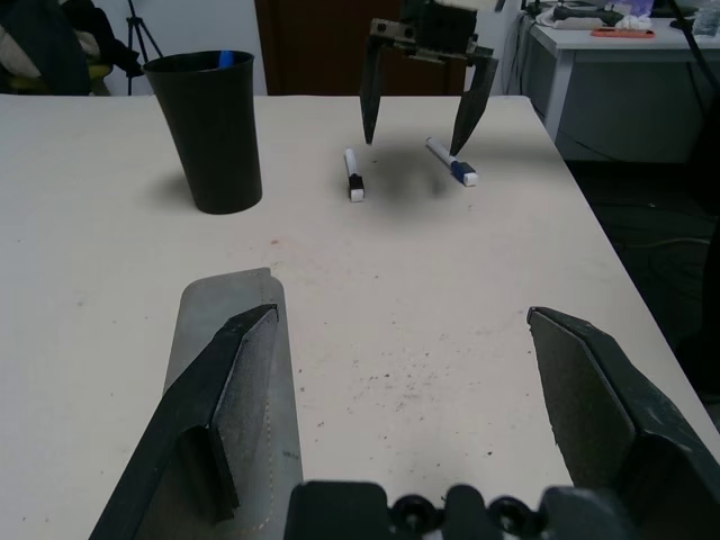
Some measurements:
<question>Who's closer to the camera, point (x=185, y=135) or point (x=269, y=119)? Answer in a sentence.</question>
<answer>Point (x=185, y=135) is closer to the camera.</answer>
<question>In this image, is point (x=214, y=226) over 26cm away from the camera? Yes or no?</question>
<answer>yes</answer>
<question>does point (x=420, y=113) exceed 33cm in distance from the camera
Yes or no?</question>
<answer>yes</answer>
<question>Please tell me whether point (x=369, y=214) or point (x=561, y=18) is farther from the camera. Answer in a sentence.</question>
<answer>The more distant is point (x=561, y=18).</answer>
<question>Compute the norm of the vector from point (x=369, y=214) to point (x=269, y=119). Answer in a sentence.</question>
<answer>I'd say 29.5cm.</answer>
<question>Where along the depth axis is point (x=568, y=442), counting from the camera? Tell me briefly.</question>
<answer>Looks like 9.4cm.</answer>
